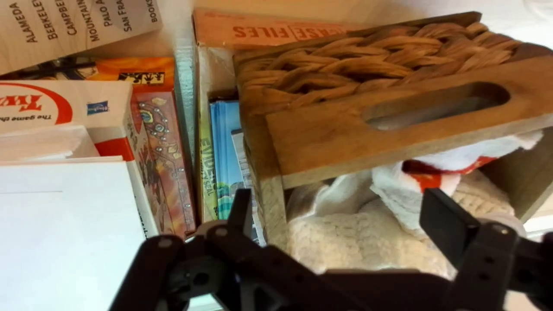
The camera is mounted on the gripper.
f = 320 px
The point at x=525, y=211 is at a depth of 21.3 centimetres.
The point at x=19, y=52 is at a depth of 19.9 centimetres.
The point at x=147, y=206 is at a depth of 23.6 centimetres.
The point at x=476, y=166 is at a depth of 19.6 centimetres.
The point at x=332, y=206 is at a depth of 24.0 centimetres.
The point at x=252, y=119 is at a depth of 16.3 centimetres.
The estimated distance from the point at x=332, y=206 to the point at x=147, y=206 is 13.8 centimetres.
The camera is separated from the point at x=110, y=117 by 19.1 centimetres.
